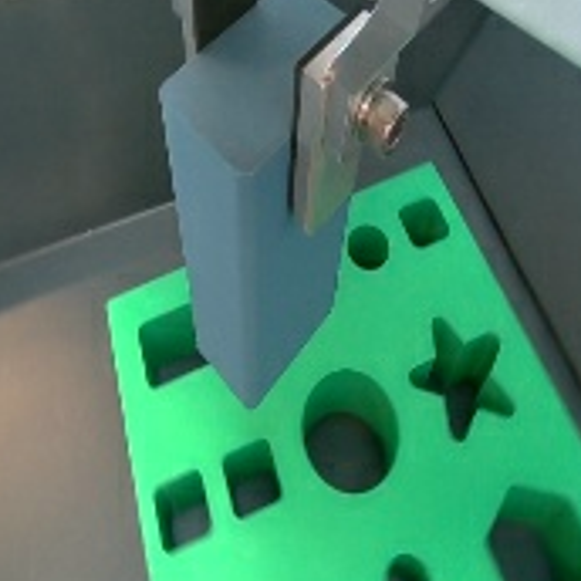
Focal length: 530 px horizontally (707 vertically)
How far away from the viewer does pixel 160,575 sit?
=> About 268 mm.
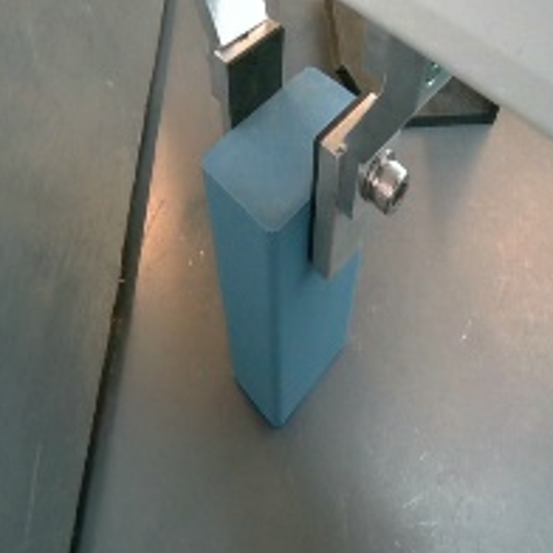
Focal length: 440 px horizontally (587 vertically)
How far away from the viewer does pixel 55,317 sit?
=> About 195 mm.
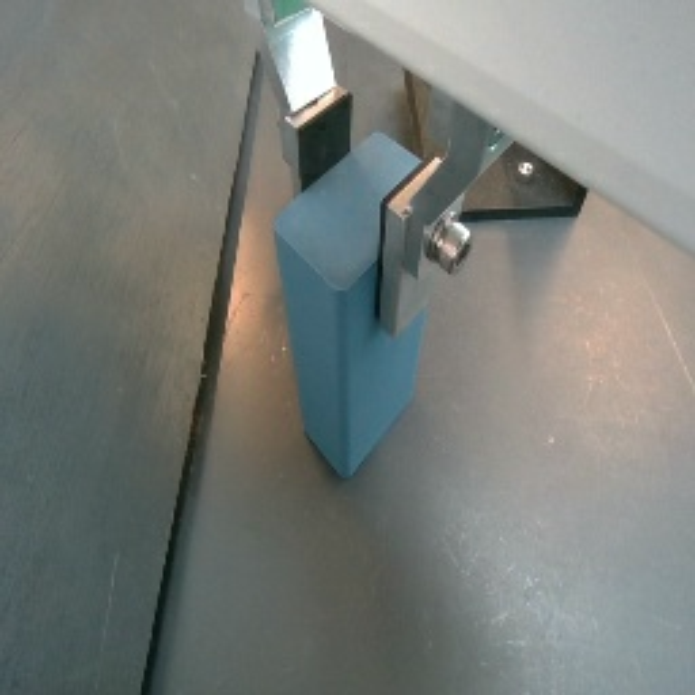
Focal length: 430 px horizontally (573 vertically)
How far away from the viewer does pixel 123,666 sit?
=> About 154 mm.
